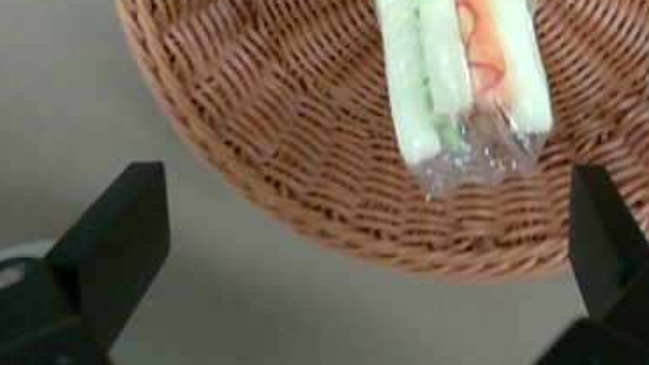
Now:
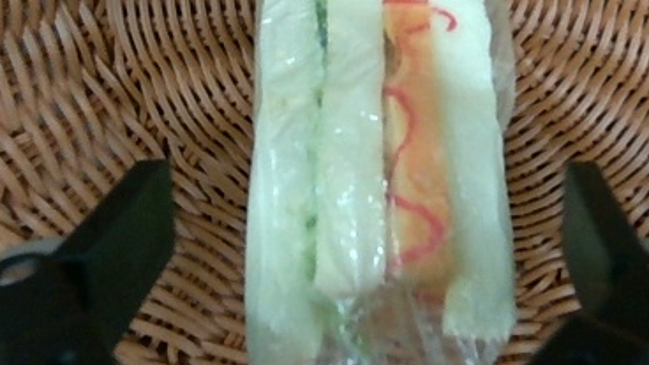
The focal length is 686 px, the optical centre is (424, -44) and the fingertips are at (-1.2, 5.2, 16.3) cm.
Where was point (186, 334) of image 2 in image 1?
[341, 203]
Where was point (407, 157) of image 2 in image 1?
[476, 38]
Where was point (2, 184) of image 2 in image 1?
[208, 113]
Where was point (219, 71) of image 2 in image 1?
[334, 23]
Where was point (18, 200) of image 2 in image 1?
[219, 123]
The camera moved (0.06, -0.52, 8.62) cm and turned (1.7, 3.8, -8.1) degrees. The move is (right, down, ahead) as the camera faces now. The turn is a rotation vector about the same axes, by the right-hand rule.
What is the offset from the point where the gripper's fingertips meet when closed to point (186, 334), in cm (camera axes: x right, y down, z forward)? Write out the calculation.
In image 1: (341, 203)
Lens distortion: small
Without the rotation = (341, 203) rotated by (-1.7, -3.8, 8.1) degrees = (257, 212)
Shift in y = 212 - 334 = -122 px
Pixels from centre = 212 - (-44) = 256 px
Depth = (focal length * move down - pixels from centre * move ahead) / shift = (686 * (-0.52) - 256 * 8.62) / (-122) = (-356.72 - 2206.72) / (-122) = -2563.44 / (-122) = 21.0 cm
Right of the camera = (x - centre x) * depth / focal length = (186 - 424) * 21.0 / 686 = -7.3 cm
Down from the camera = (y - centre y) * depth / focal length = (334 - (-44)) * 21.0 / 686 = 11.6 cm
Offset = (right, down, depth) - fingertips = (-7.3, 11.6, 21.0) - (-1.2, 5.2, 16.3) = (-6.1, 6.4, 4.7) cm
Between the fingers? no
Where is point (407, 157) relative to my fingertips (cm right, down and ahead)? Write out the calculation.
In image 1: (476, 38)
Lens distortion: small
Without the rotation = (476, 38) rotated by (-1.7, -3.8, 8.1) degrees = (417, 62)
Shift in y = 62 - 157 = -95 px
Pixels from centre = 62 - (-44) = 106 px
Depth = (focal length * move down - pixels from centre * move ahead) / shift = (686 * (-0.52) - 106 * 8.62) / (-95) = (-356.72 - 913.72) / (-95) = -1270.44 / (-95) = 13.4 cm
Right of the camera = (x - centre x) * depth / focal length = (407 - 424) * 13.4 / 686 = -0.3 cm
Down from the camera = (y - centre y) * depth / focal length = (157 - (-44)) * 13.4 / 686 = 3.9 cm
Offset = (right, down, depth) - fingertips = (-0.3, 3.9, 13.4) - (-1.2, 5.2, 16.3) = (0.9, -1.3, -2.9) cm
Between the fingers? maybe
